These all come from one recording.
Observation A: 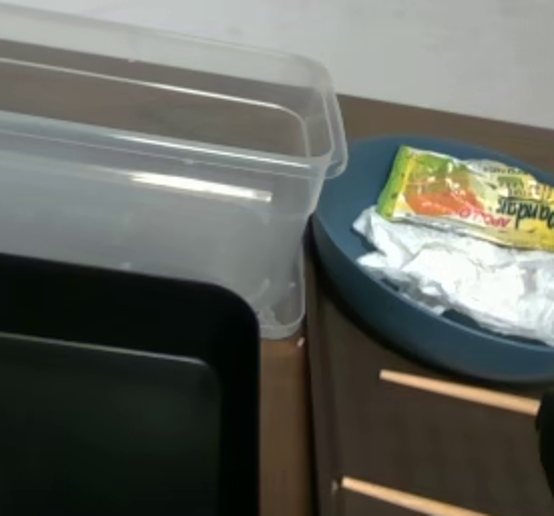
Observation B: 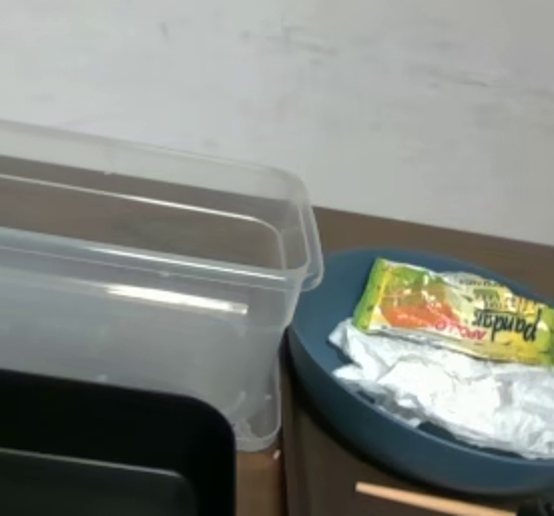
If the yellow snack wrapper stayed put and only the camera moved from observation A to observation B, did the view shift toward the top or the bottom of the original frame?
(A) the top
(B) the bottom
(A)
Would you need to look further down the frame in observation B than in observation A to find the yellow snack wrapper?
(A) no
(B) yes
(B)
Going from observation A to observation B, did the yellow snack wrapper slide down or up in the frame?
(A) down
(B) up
(A)
